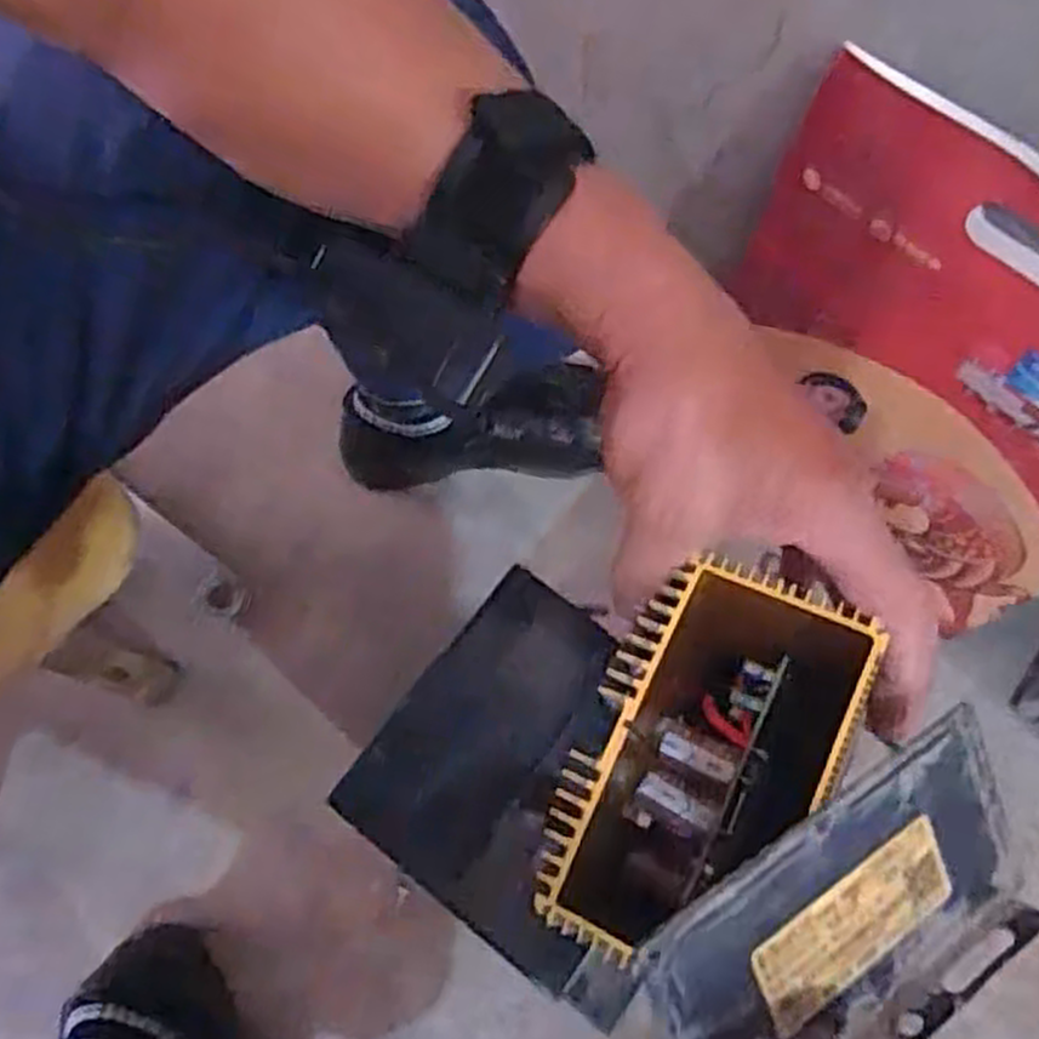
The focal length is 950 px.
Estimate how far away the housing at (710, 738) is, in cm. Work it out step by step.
Endpoints: (792, 583), (622, 968)
True size ≈ 13.7 cm
Size in the image = √((792 − 622)² + (968 − 583)²) = 421 px
Distance = focal length × true size / size in the image = 950 × 13.7 / 421 = 30.9 cm
